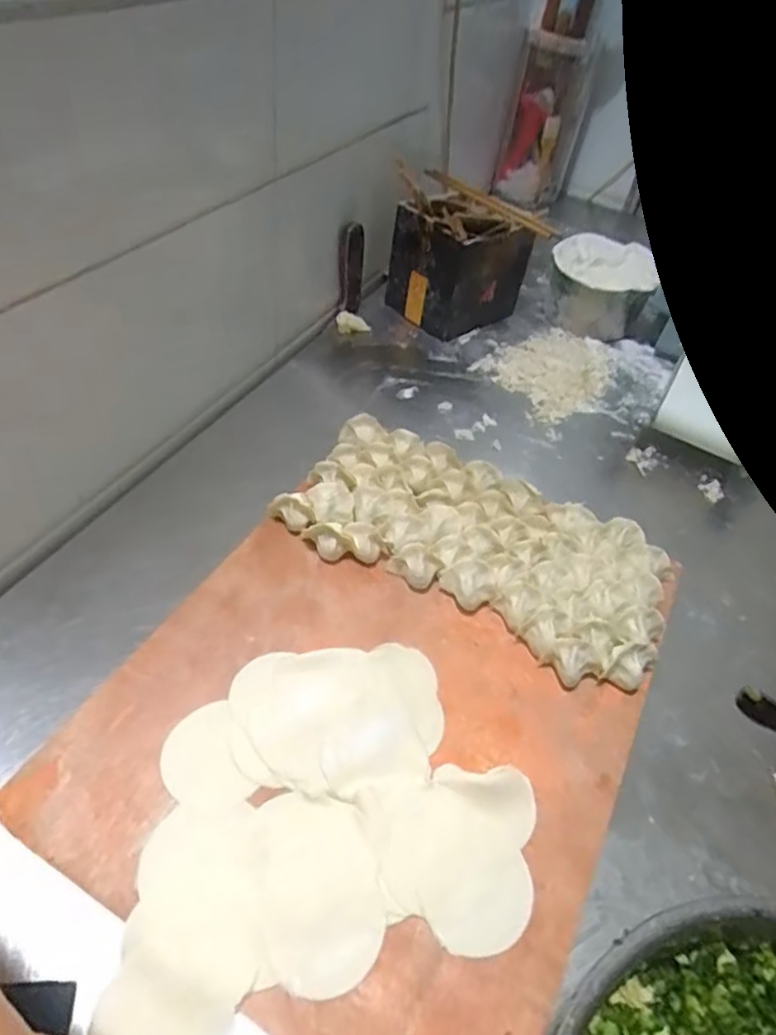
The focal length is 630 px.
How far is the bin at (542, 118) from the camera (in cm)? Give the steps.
Edges: (565, 36), (523, 206)
Physical span ~ 30.8 cm
Span in pixels = sqrt((565 - 523)**2 + (206 - 36)**2) = 175 px
Distance = focal length * physical span / span in pixels = 630 * 30.8 / 175 = 110.9 cm
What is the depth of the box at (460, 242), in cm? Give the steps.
Edges: (398, 164), (558, 234)
Physical span ~ 23.3 cm
Span in pixels = sqrt((558 - 398)**2 + (234 - 164)**2) = 175 px
Distance = focal length * physical span / span in pixels = 630 * 23.3 / 175 = 83.9 cm
